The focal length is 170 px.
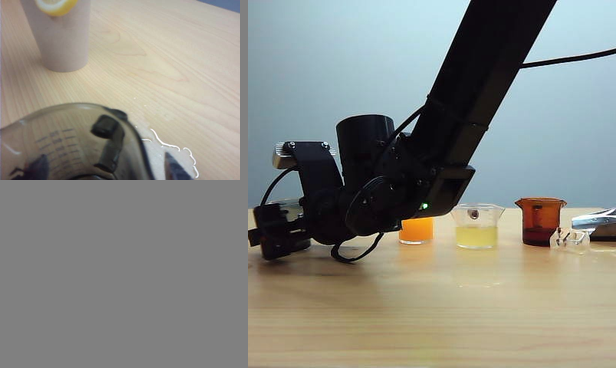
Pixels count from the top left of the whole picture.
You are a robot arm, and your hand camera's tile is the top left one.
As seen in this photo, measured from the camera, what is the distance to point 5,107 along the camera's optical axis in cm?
15.2

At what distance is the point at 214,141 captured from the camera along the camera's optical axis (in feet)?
0.452

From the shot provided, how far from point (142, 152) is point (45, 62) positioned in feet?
0.481

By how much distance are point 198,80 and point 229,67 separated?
62mm

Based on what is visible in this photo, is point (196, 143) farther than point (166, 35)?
No

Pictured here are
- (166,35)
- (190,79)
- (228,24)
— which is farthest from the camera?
(228,24)

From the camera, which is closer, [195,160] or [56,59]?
[195,160]

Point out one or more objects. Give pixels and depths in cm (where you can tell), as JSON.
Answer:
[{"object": "paper cup", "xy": [64, 37], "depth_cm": 16.8}, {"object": "measuring cup", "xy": [71, 144]}]

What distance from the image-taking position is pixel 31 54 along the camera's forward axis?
0.223 meters

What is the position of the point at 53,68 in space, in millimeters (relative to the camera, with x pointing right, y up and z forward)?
(-78, 24, 194)

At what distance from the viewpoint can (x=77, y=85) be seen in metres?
0.181

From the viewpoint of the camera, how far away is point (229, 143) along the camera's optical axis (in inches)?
5.39

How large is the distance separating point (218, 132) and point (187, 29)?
0.796 ft

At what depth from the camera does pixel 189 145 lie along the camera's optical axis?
13.4 cm

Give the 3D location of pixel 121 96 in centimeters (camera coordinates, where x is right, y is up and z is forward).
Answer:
(-0.1, -0.7, 17.2)

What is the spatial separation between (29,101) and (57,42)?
0.206ft

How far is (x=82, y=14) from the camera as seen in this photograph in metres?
0.161

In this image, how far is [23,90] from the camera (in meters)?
0.170
